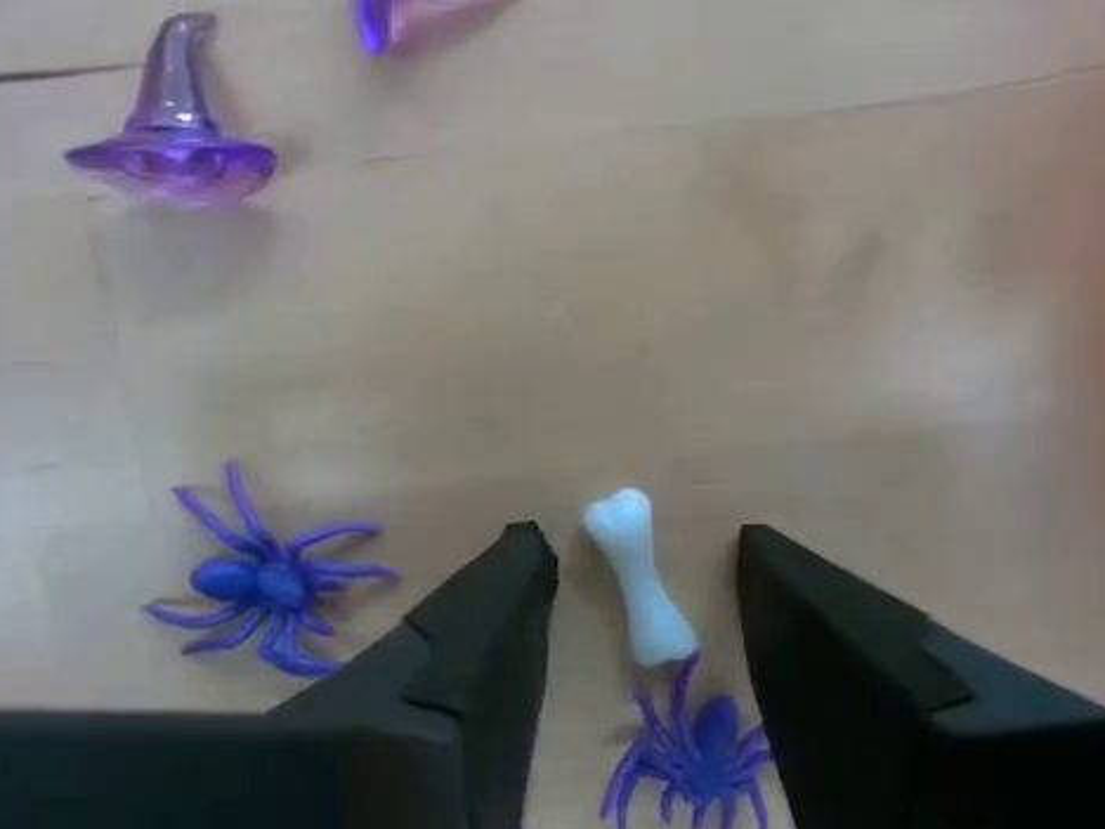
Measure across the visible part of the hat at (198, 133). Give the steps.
Actual size: about 1.7 cm
Endpoints: (139, 89), (266, 184)
Size in pixels = sqrt((266 - 139)^2 + (184 - 89)^2) = 159 px
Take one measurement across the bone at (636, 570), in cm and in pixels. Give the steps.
Actual size: about 2.3 cm
Endpoints: (611, 495), (668, 665)
Size in pixels = sqrt((668 - 611)^2 + (665 - 495)^2) = 179 px
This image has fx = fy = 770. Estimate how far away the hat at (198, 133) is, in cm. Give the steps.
Depth = focal length * actual size / size in pixels = 770 * 1.7 / 159 = 8.2 cm
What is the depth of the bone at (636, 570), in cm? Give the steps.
Depth = focal length * actual size / size in pixels = 770 * 2.3 / 179 = 9.9 cm
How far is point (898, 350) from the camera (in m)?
0.094
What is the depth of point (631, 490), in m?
0.096
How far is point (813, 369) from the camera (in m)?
0.094
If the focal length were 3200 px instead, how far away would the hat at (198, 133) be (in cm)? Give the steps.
Depth = focal length * actual size / size in pixels = 3200 * 1.7 / 159 = 34.2 cm
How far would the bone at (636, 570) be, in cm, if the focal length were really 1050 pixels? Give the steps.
Depth = focal length * actual size / size in pixels = 1050 * 2.3 / 179 = 13.5 cm
